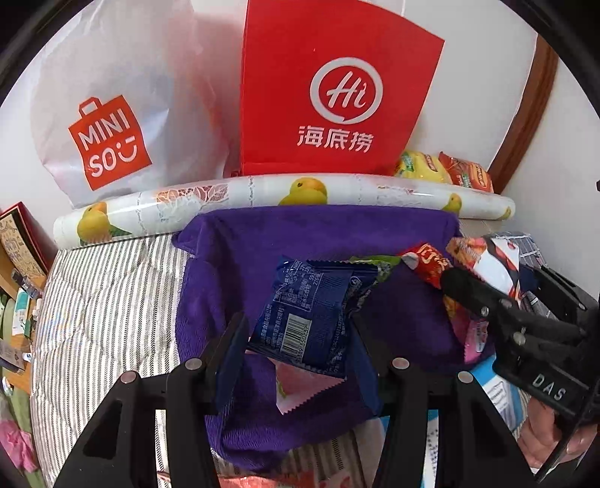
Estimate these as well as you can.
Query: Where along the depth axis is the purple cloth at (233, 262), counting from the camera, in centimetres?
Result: 21.7 centimeters
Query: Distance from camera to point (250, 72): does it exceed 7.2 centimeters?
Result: Yes
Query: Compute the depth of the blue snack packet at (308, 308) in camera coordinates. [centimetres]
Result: 10.6 centimeters
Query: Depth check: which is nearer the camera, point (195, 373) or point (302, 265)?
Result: Point (195, 373)
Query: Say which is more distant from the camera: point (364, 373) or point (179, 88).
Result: Point (179, 88)
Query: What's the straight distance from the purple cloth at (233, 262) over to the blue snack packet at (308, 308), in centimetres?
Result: 13.1 centimeters
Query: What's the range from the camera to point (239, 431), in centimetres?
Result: 10.8 centimeters
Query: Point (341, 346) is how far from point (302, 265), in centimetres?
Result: 4.4 centimeters
